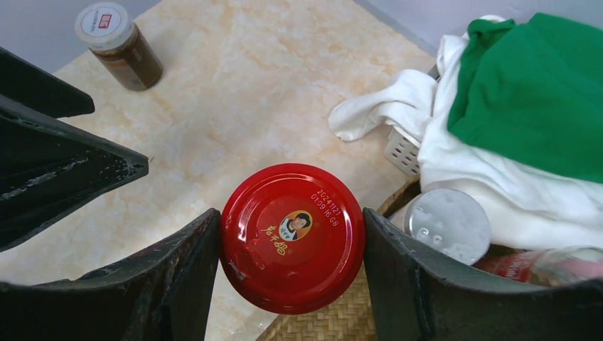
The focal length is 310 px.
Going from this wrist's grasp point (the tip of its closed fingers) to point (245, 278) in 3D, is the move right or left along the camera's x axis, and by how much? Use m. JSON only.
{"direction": "left", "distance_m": 0.019}

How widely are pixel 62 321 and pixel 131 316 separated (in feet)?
0.052

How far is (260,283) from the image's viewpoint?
0.410ft

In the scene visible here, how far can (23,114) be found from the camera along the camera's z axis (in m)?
0.117

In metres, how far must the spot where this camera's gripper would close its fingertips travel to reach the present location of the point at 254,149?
0.261

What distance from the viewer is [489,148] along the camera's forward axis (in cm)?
27.3

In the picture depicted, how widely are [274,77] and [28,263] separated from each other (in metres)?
0.376

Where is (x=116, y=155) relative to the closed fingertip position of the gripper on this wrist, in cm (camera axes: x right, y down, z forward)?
(-9.2, -2.9, 0.9)

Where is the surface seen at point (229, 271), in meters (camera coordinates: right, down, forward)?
(-0.030, 0.041, 0.128)

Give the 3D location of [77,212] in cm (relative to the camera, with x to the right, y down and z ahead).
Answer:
(-27.3, 4.9, 37.0)

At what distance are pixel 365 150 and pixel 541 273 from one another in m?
0.236

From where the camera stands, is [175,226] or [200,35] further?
[200,35]

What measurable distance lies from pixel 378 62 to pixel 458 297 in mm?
436

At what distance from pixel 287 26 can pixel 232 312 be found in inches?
15.80

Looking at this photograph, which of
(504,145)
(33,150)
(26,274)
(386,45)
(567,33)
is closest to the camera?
(33,150)

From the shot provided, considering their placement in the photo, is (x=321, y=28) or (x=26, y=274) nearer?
(x=26, y=274)

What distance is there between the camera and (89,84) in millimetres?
431

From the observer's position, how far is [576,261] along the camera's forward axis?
0.184 meters

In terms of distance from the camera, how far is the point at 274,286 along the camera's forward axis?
12.5cm

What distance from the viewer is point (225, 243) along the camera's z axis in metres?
0.131

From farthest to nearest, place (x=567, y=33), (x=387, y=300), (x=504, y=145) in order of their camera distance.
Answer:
(x=567, y=33), (x=504, y=145), (x=387, y=300)

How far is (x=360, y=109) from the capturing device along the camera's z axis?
0.345 m

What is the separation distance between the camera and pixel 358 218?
13.2cm

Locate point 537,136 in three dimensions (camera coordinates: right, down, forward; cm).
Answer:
(19.1, -2.9, 24.6)

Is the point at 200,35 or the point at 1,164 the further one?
the point at 200,35

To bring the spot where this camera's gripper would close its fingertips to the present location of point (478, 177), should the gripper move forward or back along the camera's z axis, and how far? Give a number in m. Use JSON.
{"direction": "forward", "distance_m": 0.104}

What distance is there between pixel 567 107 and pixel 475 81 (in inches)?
2.65
